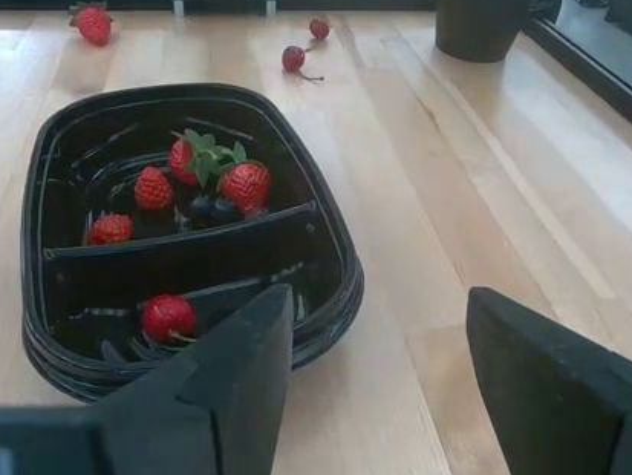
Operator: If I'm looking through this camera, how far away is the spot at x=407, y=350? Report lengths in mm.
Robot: Estimated at 261 millimetres.
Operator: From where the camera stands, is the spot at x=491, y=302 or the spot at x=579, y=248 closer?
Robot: The spot at x=491, y=302 is nearer.
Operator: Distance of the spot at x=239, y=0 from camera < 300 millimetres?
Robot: nope
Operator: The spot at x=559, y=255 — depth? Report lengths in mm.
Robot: The spot at x=559, y=255 sits about 322 millimetres away.
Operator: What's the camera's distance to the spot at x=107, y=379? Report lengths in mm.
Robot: 195 millimetres from the camera.
